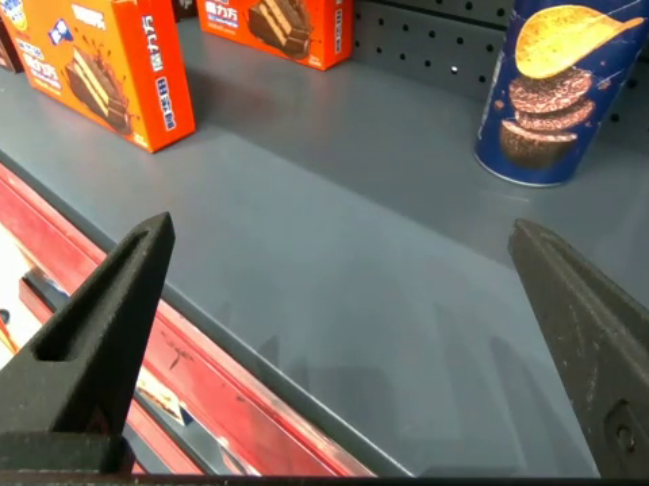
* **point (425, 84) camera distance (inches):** 16.0
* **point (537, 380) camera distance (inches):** 8.3
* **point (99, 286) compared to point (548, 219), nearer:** point (99, 286)
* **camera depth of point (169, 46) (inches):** 11.5
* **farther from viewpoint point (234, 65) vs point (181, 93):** point (234, 65)
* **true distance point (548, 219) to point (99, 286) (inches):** 10.6
